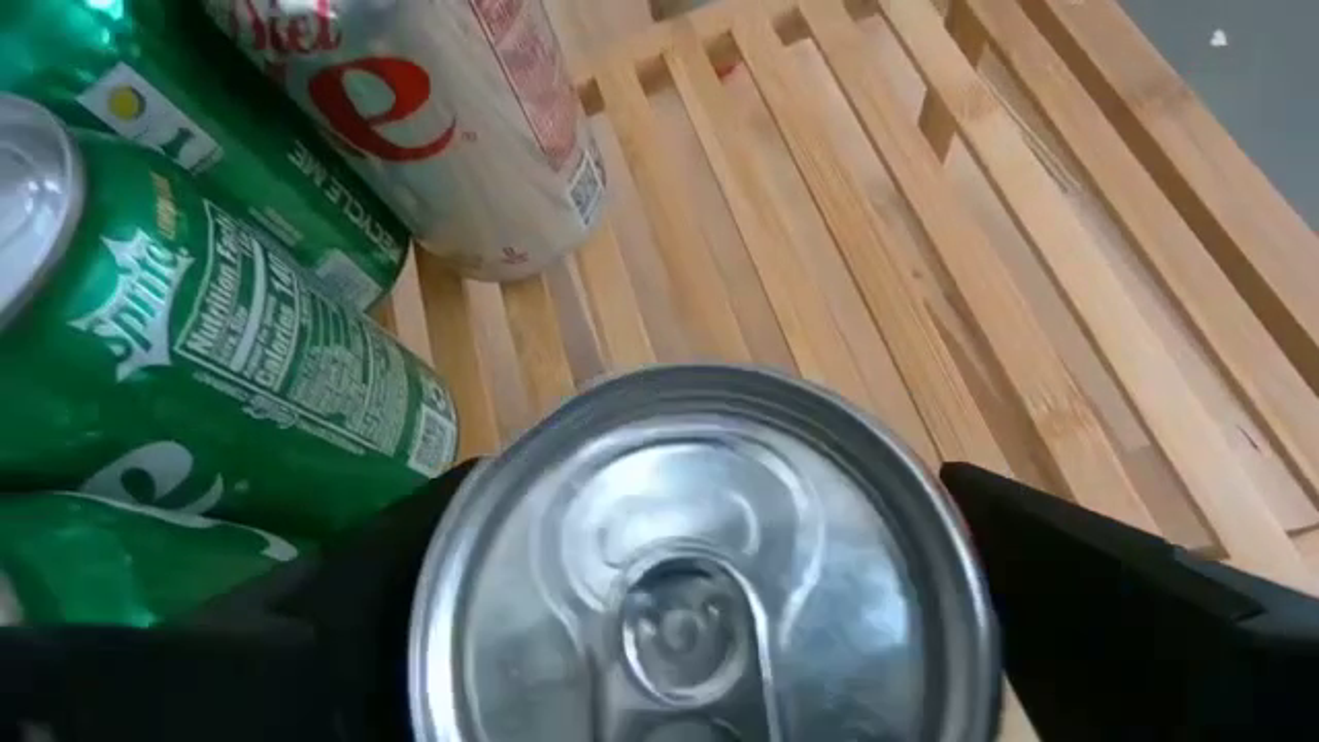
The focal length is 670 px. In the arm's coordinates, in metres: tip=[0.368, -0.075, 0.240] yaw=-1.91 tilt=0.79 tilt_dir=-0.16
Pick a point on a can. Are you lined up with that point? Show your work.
Can: at (691, 557)
Spot straight below the gripper: (737, 483)
Gap right in the picture ≈ -0.003 m
Gap up in the picture ≈ -0.017 m
Picture right, in the arm's axes = (cos(yaw), sin(yaw)) = (cos(-1.91), sin(-1.91)) = (-0.333, -0.943)
Picture up, in the arm's axes = (-sin(yaw), cos(yaw)) = (0.943, -0.333)
Move = gap right × picture right + gap up × picture up = -0.003 × (-0.333, -0.943) + (-0.017) × (0.943, -0.333) = (-0.015, 0.008) m
Goal = tip + move = (0.368, -0.075) + (-0.015, 0.008) = (0.353, -0.067) m
Length of the move = √((-0.015)² + 0.008²) = 0.017 m
Lined up (within 0.02 m)? 0.017 < 0.02, so yes
